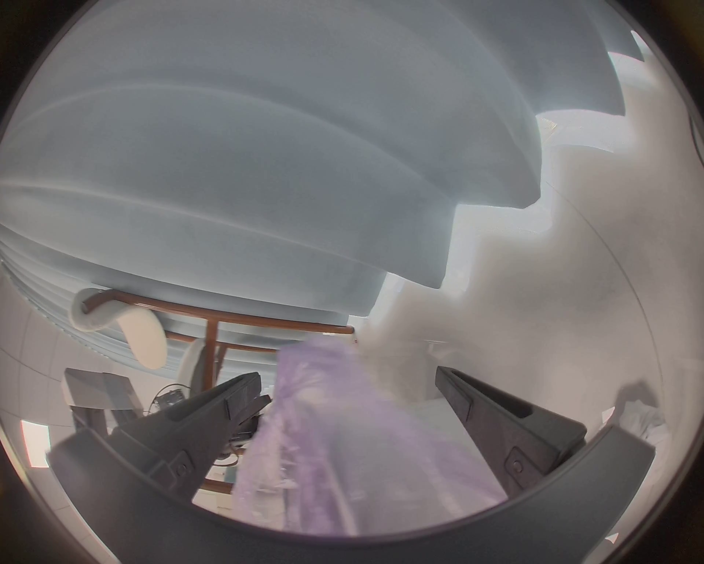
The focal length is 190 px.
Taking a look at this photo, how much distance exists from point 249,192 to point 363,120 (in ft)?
0.453

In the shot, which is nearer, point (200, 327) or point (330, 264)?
point (330, 264)

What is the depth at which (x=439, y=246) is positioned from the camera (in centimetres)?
30.2

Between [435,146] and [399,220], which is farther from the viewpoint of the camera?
[399,220]

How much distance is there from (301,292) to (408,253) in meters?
0.220

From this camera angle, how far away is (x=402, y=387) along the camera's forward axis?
0.349 metres

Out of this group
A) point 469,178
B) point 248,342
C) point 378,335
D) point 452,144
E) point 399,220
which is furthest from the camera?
point 248,342

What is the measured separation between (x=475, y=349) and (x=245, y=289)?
0.401 meters

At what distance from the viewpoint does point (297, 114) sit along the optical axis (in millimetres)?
159

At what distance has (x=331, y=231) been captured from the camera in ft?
0.731

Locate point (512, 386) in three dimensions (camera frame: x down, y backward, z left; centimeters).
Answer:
(13.2, -17.9, -20.6)

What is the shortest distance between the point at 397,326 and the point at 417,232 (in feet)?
0.696

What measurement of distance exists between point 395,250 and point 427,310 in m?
0.142

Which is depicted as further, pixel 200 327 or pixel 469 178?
pixel 200 327

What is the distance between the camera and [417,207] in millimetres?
263

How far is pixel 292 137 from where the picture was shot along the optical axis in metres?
0.170

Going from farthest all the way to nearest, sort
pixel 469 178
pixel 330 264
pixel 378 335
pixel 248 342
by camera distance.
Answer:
pixel 248 342 > pixel 378 335 > pixel 330 264 > pixel 469 178

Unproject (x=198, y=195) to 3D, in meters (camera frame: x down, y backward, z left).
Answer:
(-0.087, -0.149, 0.154)

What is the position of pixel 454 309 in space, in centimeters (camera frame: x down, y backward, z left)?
(4.4, -28.9, -16.9)

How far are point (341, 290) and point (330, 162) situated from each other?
263 millimetres

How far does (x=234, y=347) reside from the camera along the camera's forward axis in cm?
64.1

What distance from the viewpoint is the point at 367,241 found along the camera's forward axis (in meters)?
0.248

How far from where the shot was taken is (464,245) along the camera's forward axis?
11.40 inches
